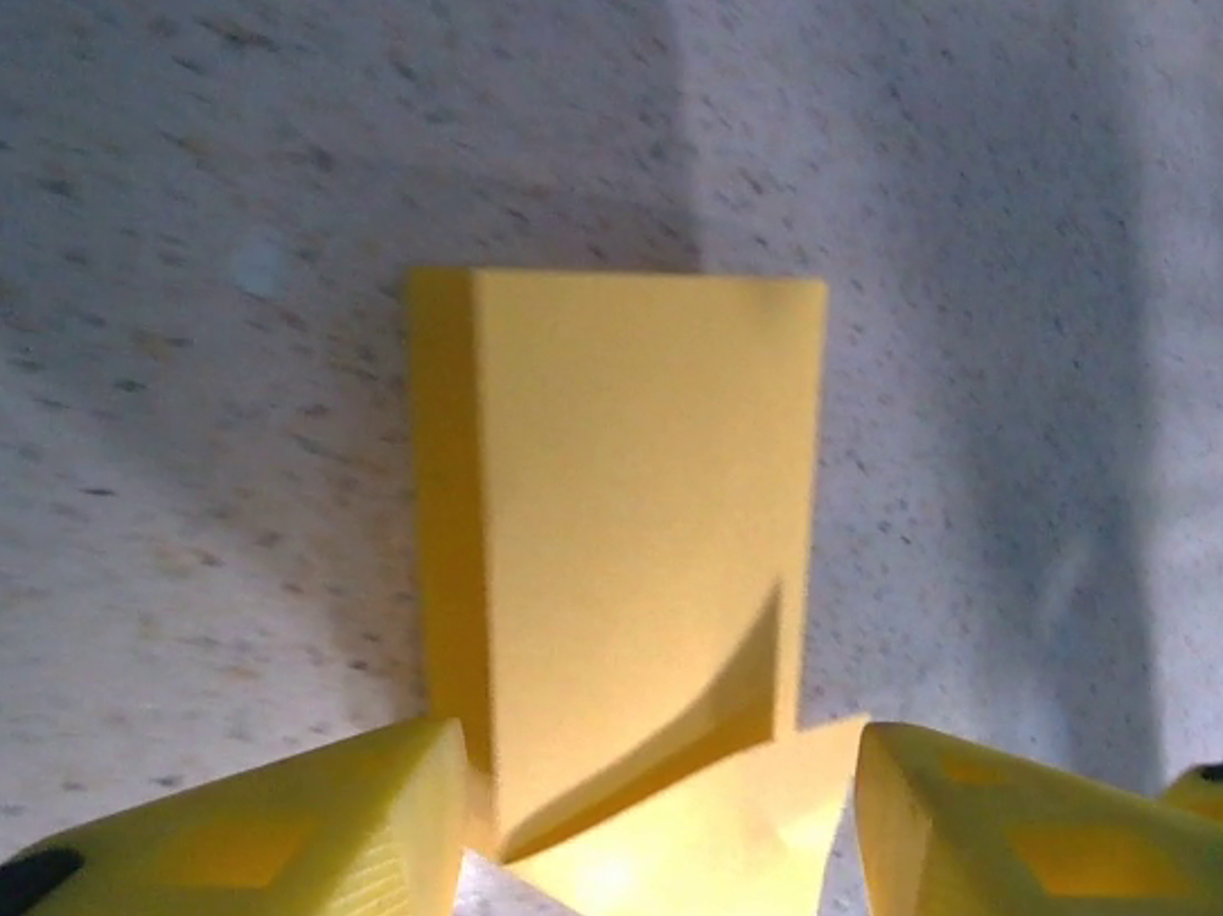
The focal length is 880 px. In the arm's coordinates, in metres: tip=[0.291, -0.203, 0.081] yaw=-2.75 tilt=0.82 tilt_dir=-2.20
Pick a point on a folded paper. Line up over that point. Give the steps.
Folded paper: pixel (603, 492)
Going straight down, the gripper lands at: (374, 625)
Offset right in the image ≈ 0.030 m
Offset up in the image ≈ 0.022 m
Image right, in the arm's axes = (cos(yaw), sin(yaw)) = (cos(-2.75), sin(-2.75)) = (-0.924, -0.382)
Image up, in the arm's axes = (-sin(yaw), cos(yaw)) = (0.382, -0.924)
Move = offset right * image right + offset up * image up = 0.030 * (-0.924, -0.382) + 0.022 * (0.382, -0.924) = (-0.019, -0.032) m
Target = tip + move = (0.291, -0.203) + (-0.019, -0.032) = (0.272, -0.235) m
Length of the move = sqrt((-0.019)^2 + (-0.032)^2) = 0.037 m
Lined up before moving (within 0.02 m)? 0.037 >= 0.02, so no
